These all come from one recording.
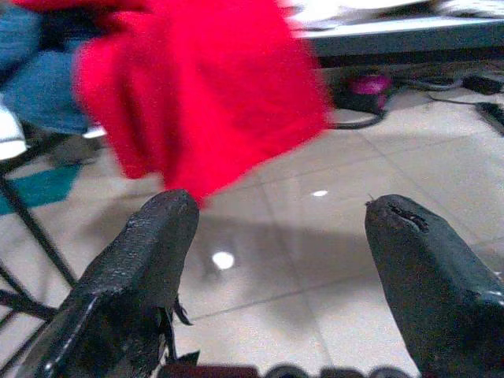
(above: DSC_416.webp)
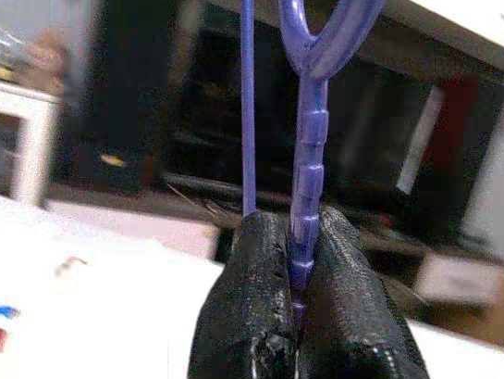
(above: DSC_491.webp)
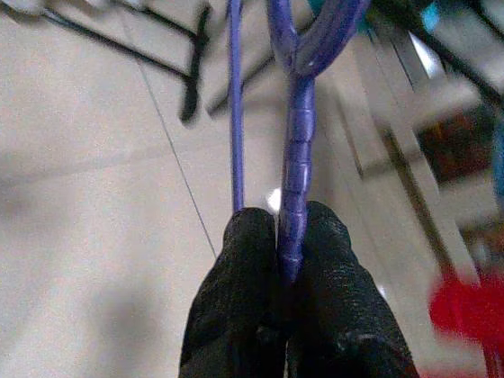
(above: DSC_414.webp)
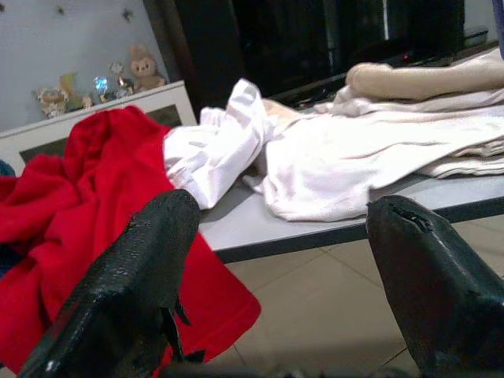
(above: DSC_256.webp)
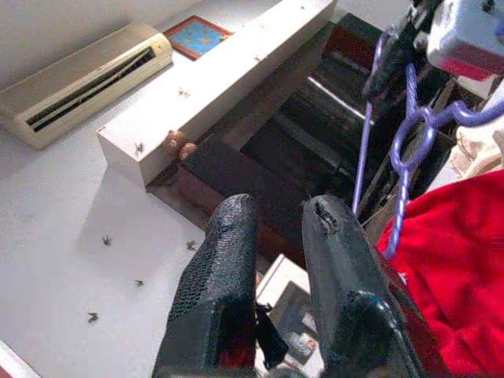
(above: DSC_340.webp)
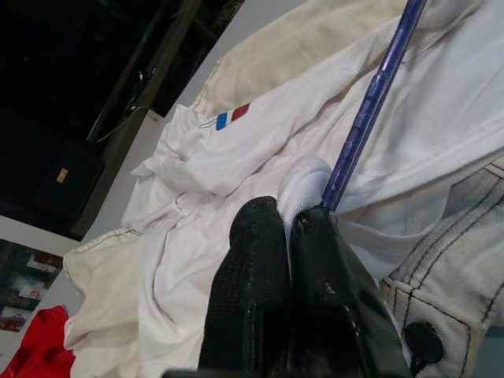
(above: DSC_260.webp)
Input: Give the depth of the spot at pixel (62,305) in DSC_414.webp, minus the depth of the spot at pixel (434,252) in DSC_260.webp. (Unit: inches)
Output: 20.1 in.
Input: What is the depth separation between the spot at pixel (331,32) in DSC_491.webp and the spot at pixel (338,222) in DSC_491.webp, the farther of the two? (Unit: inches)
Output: 0.9 in.
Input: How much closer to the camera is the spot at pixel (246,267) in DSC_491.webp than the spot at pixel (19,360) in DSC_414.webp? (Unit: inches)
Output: 20.9 in.
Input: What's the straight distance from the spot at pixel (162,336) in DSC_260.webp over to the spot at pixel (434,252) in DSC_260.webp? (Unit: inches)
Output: 7.7 in.
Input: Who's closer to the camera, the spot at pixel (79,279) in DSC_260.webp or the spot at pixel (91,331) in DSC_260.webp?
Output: The spot at pixel (91,331) in DSC_260.webp.
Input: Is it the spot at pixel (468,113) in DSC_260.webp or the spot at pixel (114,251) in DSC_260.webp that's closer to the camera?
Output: The spot at pixel (468,113) in DSC_260.webp.
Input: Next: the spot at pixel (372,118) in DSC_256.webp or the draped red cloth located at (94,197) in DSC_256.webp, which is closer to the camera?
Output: The draped red cloth located at (94,197) in DSC_256.webp.
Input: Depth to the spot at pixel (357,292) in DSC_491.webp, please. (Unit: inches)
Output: 2.6 in.
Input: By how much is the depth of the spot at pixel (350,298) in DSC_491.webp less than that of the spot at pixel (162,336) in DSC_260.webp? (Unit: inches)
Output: 6.8 in.
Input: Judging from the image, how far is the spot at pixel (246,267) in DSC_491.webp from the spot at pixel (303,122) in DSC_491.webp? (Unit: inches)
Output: 1.2 in.
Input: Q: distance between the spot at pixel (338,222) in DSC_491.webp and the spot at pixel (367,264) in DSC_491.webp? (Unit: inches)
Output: 0.6 in.
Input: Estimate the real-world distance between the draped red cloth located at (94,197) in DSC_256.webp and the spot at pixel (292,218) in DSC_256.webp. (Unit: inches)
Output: 8.8 in.
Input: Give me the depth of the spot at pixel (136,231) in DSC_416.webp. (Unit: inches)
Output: 2.8 in.
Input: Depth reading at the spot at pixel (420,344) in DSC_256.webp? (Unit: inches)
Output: 2.9 in.
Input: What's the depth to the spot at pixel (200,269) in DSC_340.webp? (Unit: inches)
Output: 2.6 in.
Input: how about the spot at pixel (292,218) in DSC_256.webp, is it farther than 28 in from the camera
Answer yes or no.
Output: No.
